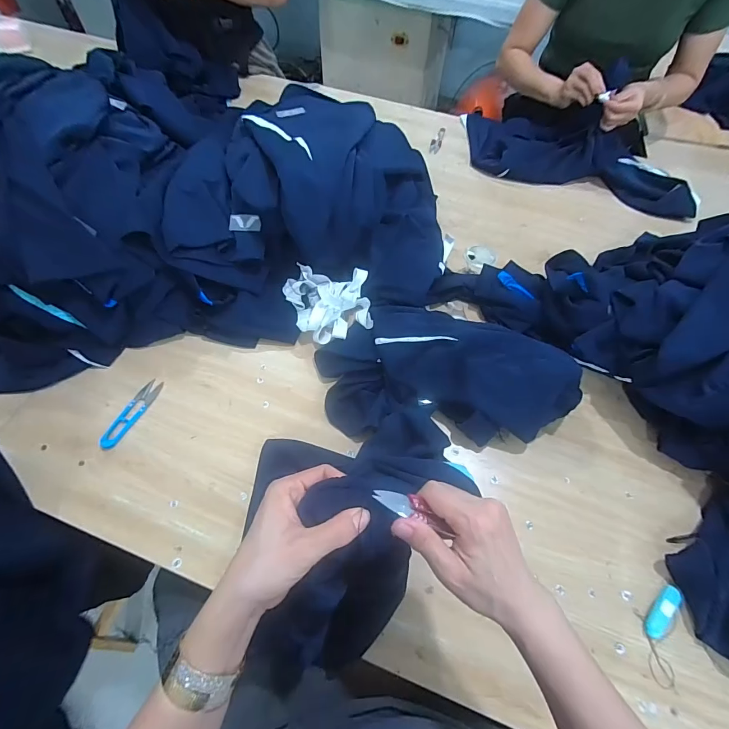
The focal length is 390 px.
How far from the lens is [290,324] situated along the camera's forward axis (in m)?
0.657

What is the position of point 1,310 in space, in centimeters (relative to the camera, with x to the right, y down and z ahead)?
(-53.5, -7.9, 56.8)

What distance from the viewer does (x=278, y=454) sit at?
56.8cm

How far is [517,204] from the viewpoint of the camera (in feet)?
2.791

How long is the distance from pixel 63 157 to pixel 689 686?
103.6 cm

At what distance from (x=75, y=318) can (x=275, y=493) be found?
503mm

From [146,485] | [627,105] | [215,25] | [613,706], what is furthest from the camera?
[215,25]

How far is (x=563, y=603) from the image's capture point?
0.477 m

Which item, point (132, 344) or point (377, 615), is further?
point (132, 344)

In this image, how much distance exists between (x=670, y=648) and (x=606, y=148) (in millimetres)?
950

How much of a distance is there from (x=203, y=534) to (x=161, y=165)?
609mm

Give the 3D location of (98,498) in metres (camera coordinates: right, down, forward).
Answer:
(-0.360, 0.181, 0.522)

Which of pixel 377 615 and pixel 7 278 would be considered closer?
pixel 377 615

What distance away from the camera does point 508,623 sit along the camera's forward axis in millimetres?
281

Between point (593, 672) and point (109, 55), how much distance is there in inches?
44.35

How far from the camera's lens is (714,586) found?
0.450 m

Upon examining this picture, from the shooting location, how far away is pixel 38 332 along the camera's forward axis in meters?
0.590

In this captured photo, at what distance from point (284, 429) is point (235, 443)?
7.4 cm

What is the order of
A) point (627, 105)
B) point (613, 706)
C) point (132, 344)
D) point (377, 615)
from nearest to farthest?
1. point (613, 706)
2. point (377, 615)
3. point (132, 344)
4. point (627, 105)

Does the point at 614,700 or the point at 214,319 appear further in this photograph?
the point at 214,319

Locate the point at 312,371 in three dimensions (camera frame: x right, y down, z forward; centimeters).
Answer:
(-8.6, 1.2, 63.8)

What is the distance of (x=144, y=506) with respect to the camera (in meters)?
0.519

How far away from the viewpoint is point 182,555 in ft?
1.624
